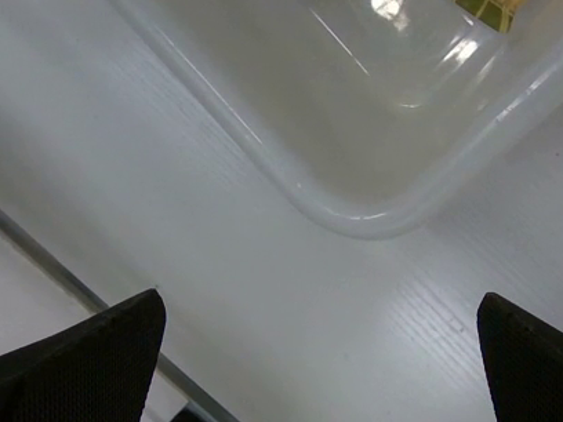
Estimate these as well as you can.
Question: Please report the distance between the lens and the tray at (363, 168). Use mm.
Answer: around 252 millimeters

Question: Any idea how far the metal rail at (25, 237) is from the surface at (108, 233), in mm?
Answer: around 82 millimeters

Question: How far into the scene is the metal rail at (25, 237), counting from the camera, in mm?
Answer: around 467 millimeters

Question: which one is more distant the surface at (320, 306) or the surface at (544, 203)
Answer: the surface at (320, 306)

Question: how far is the surface at (442, 286) from the surface at (233, 337) in real life
Use mm.
Answer: around 168 millimeters

Question: Now determine: the surface at (233, 337) or the surface at (253, 124), which is farther from the camera?
Answer: the surface at (233, 337)

Question: What's the distance to the surface at (403, 268) from the camera position, in mm?
Answer: around 359 millimeters

Question: Estimate depth: the surface at (108, 233). Use mm.
Answer: around 436 millimeters

